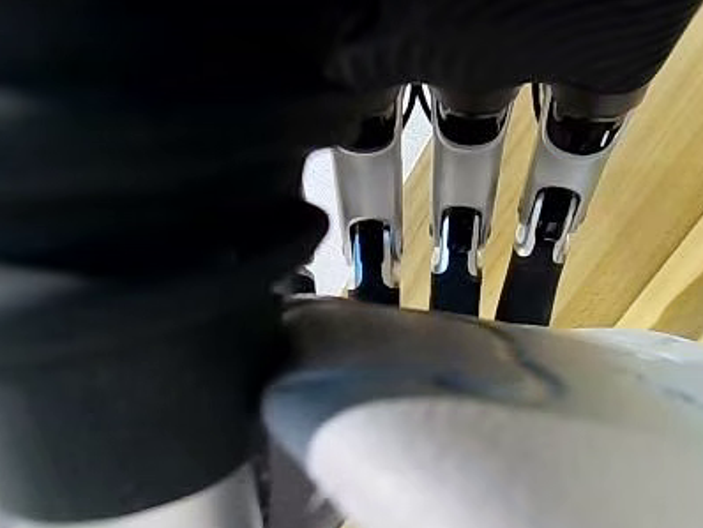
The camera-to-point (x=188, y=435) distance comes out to 6.5 centimetres.
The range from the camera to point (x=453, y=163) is 13.2 centimetres.
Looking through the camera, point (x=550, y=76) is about 8.0 centimetres away.
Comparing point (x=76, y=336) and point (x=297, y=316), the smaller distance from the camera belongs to point (x=76, y=336).
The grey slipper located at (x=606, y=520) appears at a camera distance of 5.9 centimetres.
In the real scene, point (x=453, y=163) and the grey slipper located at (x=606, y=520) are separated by 9.2 centimetres, point to point.
